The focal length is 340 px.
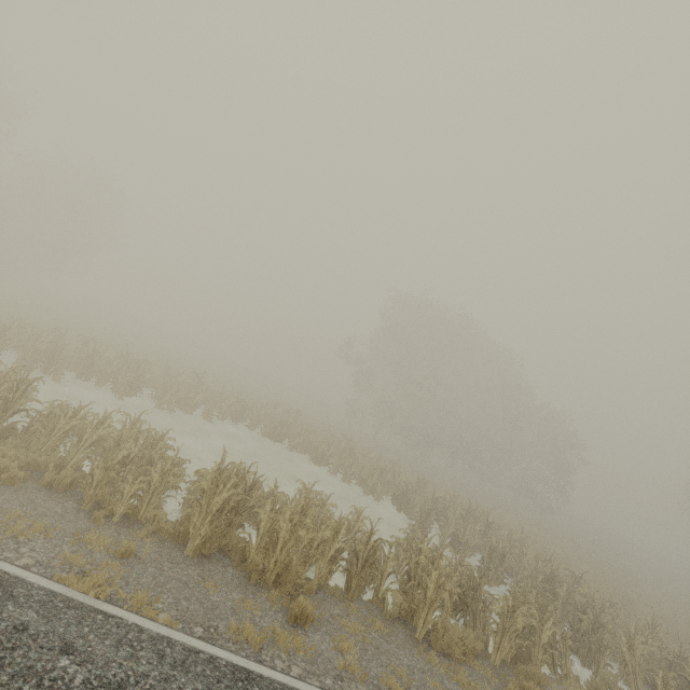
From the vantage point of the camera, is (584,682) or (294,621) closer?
(294,621)

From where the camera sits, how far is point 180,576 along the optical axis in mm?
6668

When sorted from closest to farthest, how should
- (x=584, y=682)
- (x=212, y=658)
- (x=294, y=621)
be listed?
(x=212, y=658), (x=294, y=621), (x=584, y=682)

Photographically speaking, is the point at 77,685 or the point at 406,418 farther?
the point at 406,418

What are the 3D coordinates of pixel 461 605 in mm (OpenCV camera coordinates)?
(3399, 7565, 10023)

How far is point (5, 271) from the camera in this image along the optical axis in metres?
33.0

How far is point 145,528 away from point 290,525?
3044mm

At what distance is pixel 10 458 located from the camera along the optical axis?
7488mm

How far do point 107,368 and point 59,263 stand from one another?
28917 millimetres

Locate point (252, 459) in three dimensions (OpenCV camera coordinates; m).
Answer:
(-4.78, 5.95, 17.89)

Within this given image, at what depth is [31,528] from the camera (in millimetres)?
6102

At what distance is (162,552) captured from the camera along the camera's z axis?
709cm

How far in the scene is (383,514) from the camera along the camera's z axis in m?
17.7

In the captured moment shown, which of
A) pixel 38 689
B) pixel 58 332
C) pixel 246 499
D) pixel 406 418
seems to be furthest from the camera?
pixel 406 418

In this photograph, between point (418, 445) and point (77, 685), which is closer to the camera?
point (77, 685)

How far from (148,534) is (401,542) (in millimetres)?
7790

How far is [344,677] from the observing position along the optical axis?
19.7 ft

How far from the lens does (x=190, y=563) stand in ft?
23.4

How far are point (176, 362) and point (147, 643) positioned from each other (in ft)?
96.6

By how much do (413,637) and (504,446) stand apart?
3064 cm

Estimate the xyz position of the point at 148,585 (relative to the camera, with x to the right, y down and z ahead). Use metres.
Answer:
(-3.48, 4.26, 6.11)
